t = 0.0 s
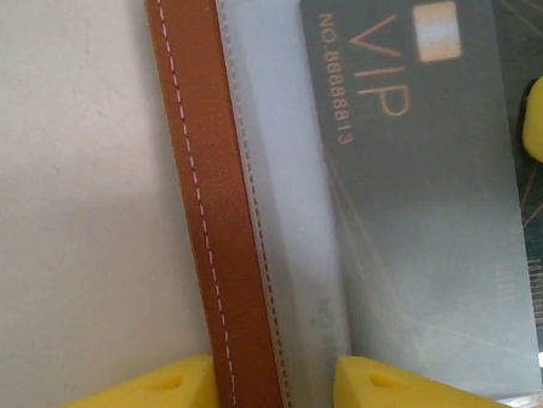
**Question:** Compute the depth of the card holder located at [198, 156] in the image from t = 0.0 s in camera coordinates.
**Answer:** 8.7 centimetres

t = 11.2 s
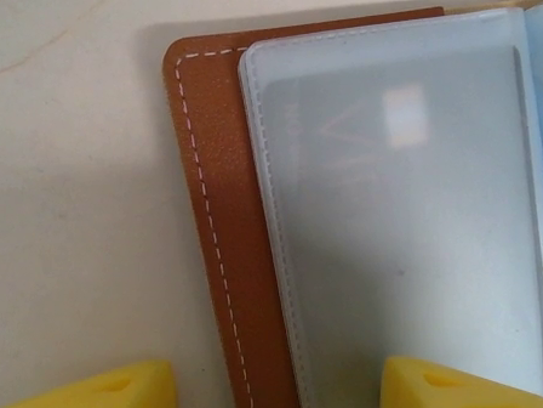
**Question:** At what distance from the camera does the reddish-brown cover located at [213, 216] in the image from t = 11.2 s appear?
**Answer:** 8.7 centimetres

